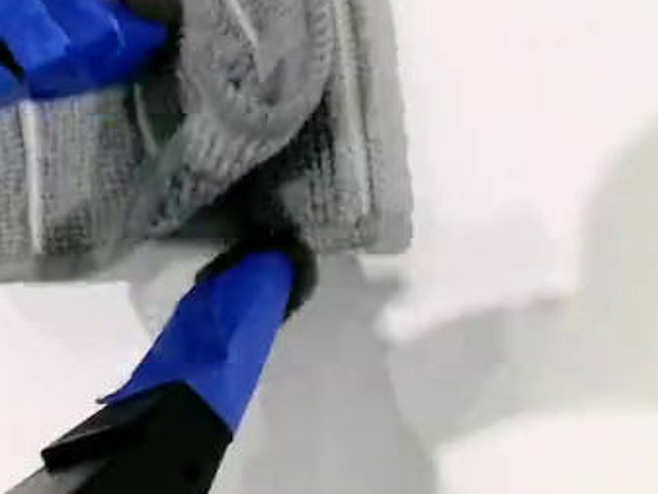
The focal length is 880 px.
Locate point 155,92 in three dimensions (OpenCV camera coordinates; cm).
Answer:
(-3.2, -2.8, 16.1)

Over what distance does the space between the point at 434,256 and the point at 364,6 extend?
0.046 meters

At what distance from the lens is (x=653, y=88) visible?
0.439ft

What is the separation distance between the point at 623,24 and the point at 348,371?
83mm

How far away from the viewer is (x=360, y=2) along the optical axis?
0.477 feet

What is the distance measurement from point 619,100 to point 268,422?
9.7 cm

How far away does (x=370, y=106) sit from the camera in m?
0.150

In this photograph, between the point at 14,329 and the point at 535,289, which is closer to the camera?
the point at 535,289

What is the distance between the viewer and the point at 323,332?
0.572 feet

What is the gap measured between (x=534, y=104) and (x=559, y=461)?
0.065m

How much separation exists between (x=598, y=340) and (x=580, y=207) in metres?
0.023

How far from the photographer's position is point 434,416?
17.0 cm

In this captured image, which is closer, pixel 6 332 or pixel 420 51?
pixel 420 51

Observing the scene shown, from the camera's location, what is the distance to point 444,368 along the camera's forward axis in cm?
16.6

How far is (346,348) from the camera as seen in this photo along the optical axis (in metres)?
0.173

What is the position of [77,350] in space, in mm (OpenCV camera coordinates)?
(-59, 24, 210)

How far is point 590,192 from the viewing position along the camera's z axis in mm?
144

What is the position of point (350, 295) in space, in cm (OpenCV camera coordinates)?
(0.4, 0.9, 16.9)

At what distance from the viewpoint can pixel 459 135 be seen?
151mm
